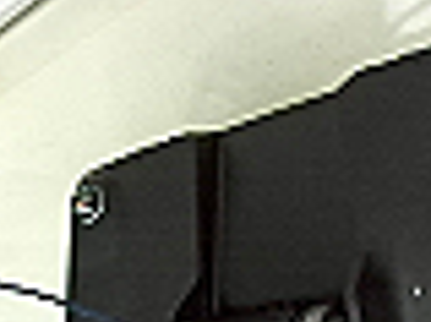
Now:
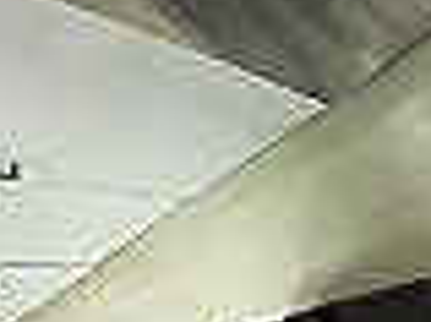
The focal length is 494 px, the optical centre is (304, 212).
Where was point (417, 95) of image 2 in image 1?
out of view
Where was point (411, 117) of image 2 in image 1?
out of view
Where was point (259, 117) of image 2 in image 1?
out of view
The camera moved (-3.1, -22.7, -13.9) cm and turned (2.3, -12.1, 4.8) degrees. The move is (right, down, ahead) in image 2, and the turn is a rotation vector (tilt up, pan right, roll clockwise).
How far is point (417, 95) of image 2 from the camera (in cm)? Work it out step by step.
Match in image 1: out of view, so can't triangulate
Estimated depth ≈ 97.8 cm
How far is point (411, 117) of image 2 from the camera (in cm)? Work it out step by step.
Match in image 1: out of view, so can't triangulate
Estimated depth ≈ 98.2 cm
